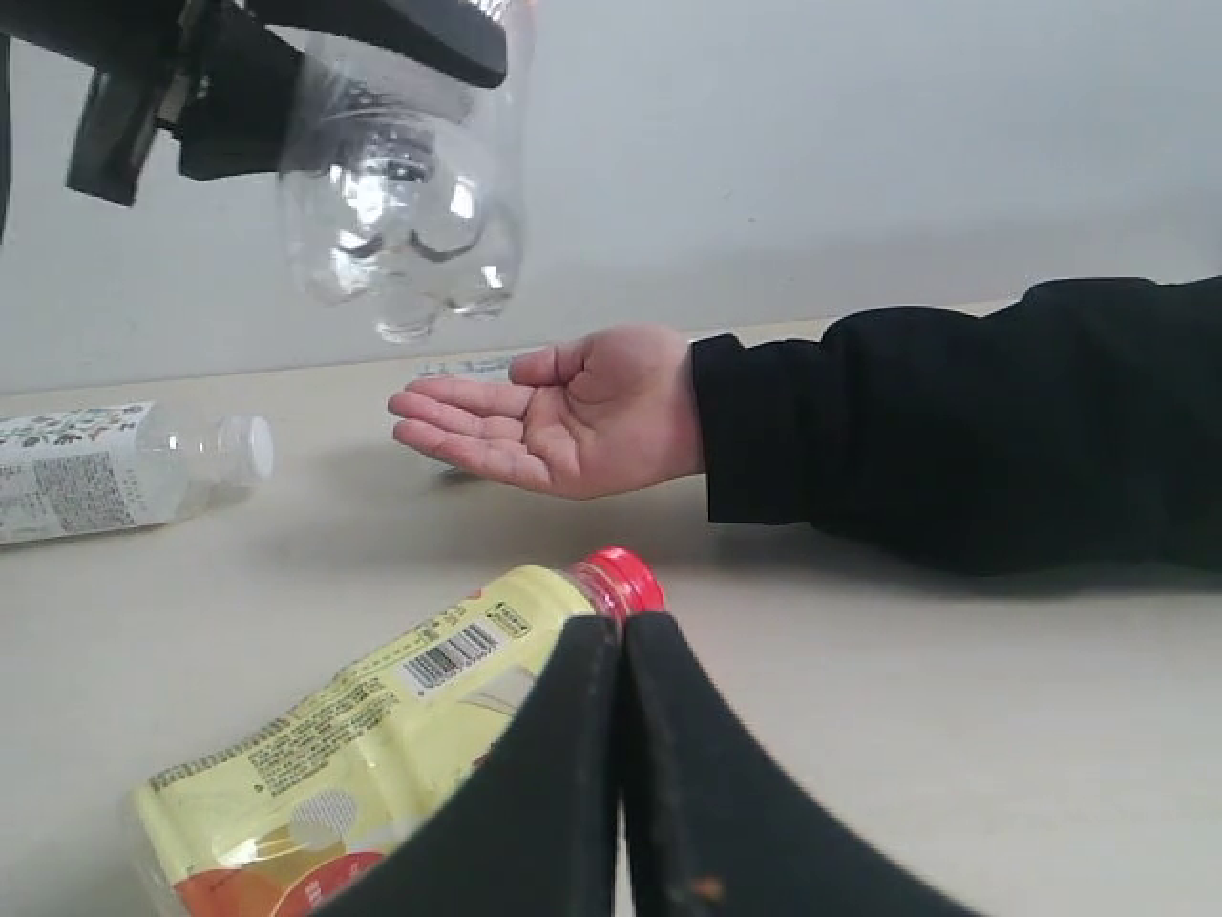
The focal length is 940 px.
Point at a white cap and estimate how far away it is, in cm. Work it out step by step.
Location: (249, 447)
Edge pixels: (222, 453), (273, 447)
Size in pixels = √((273 - 222)² + (453 - 447)²) = 51 px
Actual size ≈ 3.0 cm
Distance = focal length · actual size / size in pixels = 940 · 3.0 / 51 = 55.3 cm
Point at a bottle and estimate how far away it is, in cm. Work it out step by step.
Location: (125, 467)
Edge pixels: (125, 405), (140, 526)
Size in pixels = √((140 - 125)² + (526 - 405)²) = 122 px
Actual size ≈ 7.0 cm
Distance = focal length · actual size / size in pixels = 940 · 7.0 / 122 = 53.9 cm
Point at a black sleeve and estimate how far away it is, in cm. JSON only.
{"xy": [1037, 434], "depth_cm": 35.4}
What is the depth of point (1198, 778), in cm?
32.7
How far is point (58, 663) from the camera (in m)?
0.44
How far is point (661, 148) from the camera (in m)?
0.64
